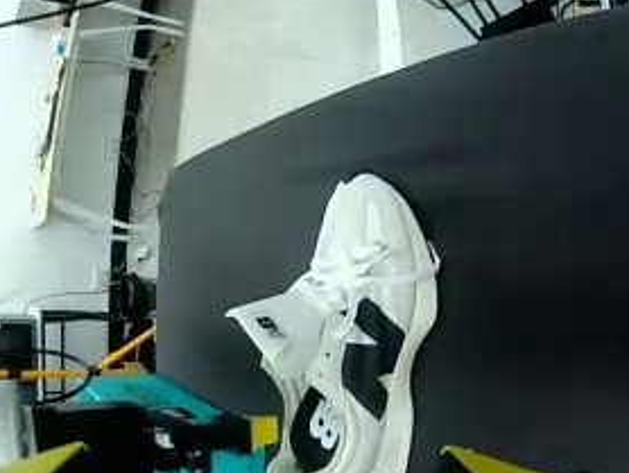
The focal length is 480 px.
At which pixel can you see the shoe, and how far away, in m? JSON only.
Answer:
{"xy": [342, 340], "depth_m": 0.369}

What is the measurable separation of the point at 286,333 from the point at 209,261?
0.395 meters

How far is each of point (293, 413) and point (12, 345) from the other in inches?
108.03

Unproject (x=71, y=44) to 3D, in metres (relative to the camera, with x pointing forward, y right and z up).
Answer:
(2.541, -1.471, 1.255)

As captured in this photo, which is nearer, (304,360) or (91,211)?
(304,360)

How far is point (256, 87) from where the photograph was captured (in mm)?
2145

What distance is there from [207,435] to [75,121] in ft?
11.291

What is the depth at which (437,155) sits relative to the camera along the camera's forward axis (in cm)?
41.8

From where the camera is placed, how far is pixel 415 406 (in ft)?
1.321

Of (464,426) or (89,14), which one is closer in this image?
(464,426)

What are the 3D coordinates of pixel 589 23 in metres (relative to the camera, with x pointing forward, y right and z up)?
(0.305, 0.220, 0.172)

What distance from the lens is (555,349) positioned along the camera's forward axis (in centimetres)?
31.2

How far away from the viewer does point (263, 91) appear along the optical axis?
2089mm

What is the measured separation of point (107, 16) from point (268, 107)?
2.029 meters

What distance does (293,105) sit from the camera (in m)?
1.905

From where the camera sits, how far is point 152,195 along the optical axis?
3028 mm

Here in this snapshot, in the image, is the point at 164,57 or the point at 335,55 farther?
the point at 164,57

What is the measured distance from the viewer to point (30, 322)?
98.59 inches
